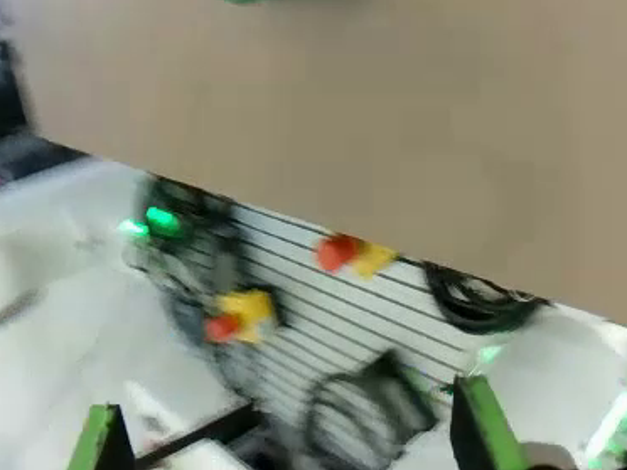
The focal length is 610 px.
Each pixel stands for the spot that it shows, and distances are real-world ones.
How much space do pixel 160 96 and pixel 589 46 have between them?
49.2 centimetres

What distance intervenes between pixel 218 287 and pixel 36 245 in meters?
0.318

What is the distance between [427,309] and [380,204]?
24.2 cm

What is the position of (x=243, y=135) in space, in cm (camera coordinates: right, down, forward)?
(-6.6, -9.4, 57.0)

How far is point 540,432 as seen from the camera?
447 millimetres

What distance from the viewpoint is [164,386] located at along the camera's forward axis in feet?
4.069

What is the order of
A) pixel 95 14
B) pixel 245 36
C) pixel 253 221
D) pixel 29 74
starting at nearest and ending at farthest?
pixel 245 36 < pixel 95 14 < pixel 253 221 < pixel 29 74

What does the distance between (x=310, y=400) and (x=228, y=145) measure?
1.610 feet

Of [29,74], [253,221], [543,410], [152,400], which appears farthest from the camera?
[152,400]

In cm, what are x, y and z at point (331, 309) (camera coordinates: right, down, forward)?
(2.4, 10.0, 81.9)

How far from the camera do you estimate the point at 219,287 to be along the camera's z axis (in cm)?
94.0

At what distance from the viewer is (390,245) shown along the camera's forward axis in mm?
476

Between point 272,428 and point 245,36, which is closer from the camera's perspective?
point 245,36

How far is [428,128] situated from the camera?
401 mm

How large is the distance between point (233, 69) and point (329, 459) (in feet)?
2.215

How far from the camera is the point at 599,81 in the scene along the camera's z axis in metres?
0.296

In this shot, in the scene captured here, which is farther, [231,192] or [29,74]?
[29,74]

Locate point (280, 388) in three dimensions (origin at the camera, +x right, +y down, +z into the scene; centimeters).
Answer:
(-5.4, 26.1, 101.5)

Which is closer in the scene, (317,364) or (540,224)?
(540,224)

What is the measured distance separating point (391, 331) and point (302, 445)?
15.52 inches

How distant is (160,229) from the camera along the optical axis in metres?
1.007

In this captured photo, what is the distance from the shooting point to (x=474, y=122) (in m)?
0.371

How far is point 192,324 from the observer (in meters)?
1.125
